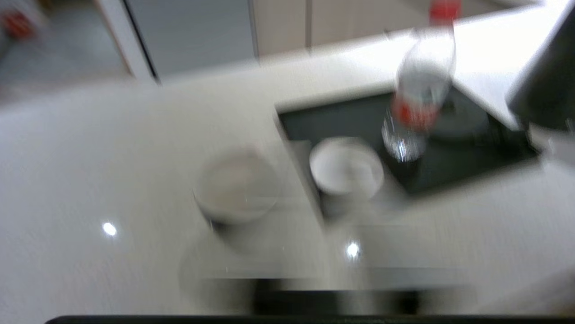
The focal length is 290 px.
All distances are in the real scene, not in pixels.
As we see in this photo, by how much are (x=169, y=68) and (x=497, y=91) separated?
1.59 meters

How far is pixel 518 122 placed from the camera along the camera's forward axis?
1.648ft

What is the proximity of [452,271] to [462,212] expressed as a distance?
3.53 inches

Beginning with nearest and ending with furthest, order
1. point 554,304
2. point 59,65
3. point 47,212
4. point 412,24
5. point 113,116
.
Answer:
1. point 554,304
2. point 47,212
3. point 113,116
4. point 412,24
5. point 59,65

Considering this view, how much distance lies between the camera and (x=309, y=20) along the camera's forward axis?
1824 mm

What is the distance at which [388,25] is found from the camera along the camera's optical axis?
1.63 m

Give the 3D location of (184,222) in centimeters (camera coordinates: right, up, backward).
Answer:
(-13.8, -8.1, -39.1)

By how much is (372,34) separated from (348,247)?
1.74 metres

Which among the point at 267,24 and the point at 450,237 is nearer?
the point at 450,237

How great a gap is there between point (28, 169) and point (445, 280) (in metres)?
0.63

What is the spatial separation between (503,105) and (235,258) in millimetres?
540

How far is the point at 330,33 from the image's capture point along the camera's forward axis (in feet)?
6.37

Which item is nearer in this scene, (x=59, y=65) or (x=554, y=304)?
(x=554, y=304)

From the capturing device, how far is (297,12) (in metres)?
1.76

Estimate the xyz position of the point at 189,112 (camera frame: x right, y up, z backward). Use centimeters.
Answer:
(-18.9, 9.6, -56.7)

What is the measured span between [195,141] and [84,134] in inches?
8.41

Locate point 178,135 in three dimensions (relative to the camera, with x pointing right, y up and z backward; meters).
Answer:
(-0.193, 0.047, -0.520)

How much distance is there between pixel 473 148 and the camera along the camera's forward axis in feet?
1.50

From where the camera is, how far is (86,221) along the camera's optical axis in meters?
0.40

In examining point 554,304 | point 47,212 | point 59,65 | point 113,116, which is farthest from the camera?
point 59,65

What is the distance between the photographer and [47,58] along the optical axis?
2574 mm

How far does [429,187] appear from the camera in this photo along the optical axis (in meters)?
0.41

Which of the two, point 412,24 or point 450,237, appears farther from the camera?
point 412,24
